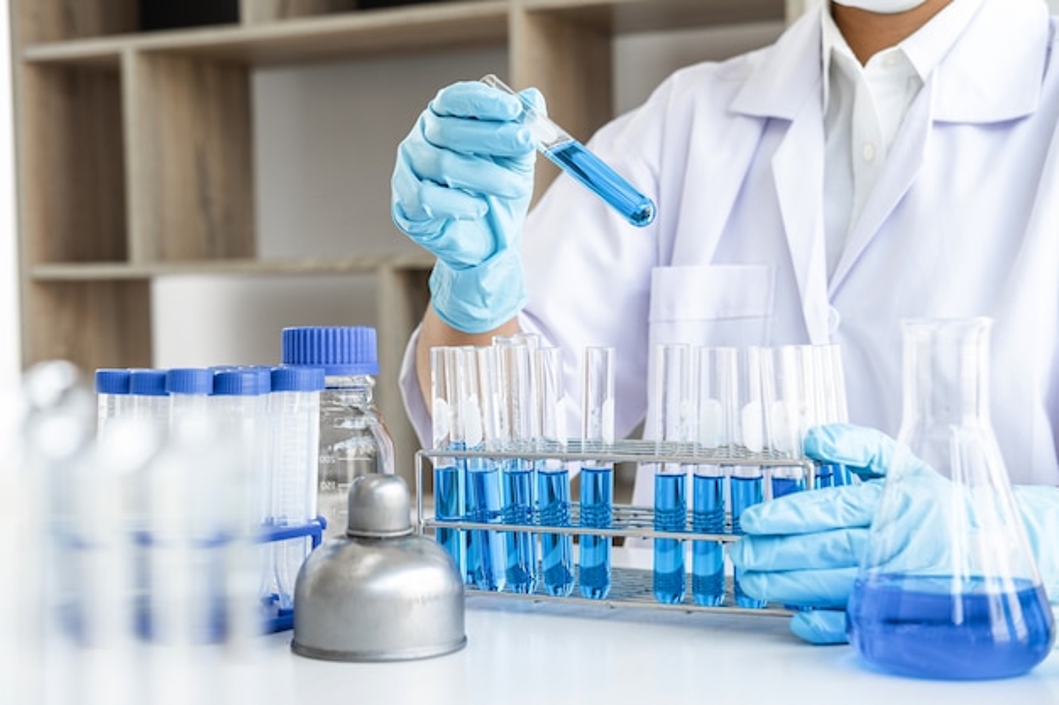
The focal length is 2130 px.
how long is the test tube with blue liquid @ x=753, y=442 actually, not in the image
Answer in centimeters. 14.8 cm
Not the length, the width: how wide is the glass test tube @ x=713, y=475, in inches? 0.6 in
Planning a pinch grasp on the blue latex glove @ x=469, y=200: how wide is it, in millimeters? 95 mm
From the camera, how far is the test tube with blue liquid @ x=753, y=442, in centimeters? 120.8 cm
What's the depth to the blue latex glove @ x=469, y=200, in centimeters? 143.0 cm
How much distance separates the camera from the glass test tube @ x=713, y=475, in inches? 47.7 in
